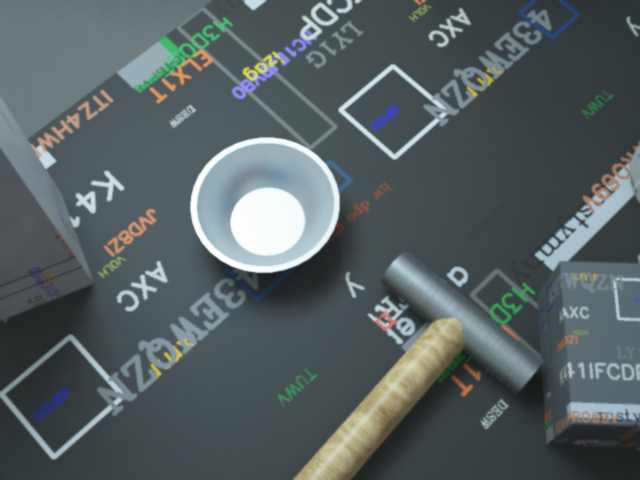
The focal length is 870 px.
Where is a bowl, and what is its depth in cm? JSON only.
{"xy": [265, 205], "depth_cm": 59.8}
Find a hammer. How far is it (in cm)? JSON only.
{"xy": [421, 366], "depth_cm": 53.1}
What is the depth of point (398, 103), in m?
0.64
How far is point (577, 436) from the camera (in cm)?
51.2
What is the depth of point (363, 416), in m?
0.52
